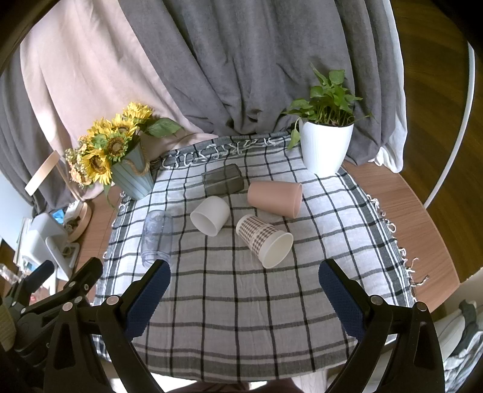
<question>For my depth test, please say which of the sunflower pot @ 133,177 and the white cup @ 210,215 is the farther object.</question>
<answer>the sunflower pot</answer>
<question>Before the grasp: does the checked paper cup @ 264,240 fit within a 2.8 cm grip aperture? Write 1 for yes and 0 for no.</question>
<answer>0</answer>
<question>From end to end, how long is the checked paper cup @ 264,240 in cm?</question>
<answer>10.6 cm</answer>
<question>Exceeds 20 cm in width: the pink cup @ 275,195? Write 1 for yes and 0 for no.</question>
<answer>0</answer>
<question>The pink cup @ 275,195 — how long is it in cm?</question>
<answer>11.4 cm</answer>
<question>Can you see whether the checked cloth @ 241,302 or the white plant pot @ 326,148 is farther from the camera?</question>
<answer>the white plant pot</answer>
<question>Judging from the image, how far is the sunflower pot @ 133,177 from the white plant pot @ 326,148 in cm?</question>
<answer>51.0 cm</answer>
